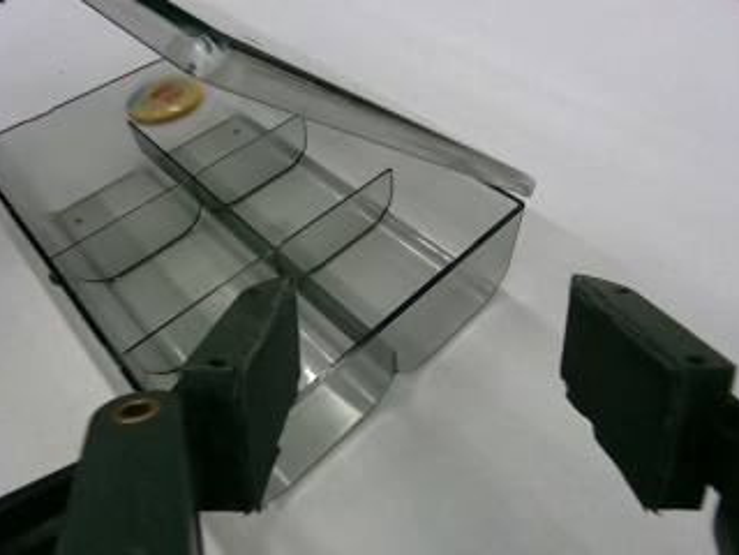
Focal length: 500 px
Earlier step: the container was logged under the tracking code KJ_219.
### I want to know how far the surface at x=682, y=112 is from the camera. Roughly is fine. Don't use digits.
ten inches

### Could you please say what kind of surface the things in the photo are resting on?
They are resting on a plain, whitish surface.

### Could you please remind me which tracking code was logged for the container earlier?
KJ_219

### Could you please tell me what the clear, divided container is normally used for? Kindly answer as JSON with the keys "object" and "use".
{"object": "clear divided container", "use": "storing and sorting small items in separate compartments"}

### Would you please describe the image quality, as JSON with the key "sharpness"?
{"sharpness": "somewhat soft, with slight blur in places"}

### From the camera's point of view, which is nearer: the box near x=165, y=95 or the surface at x=160, y=477?
the surface at x=160, y=477

### What's the distance from my viewpoint to the surface at x=580, y=47? Roughly is fine. Don't use digits.
twelve inches

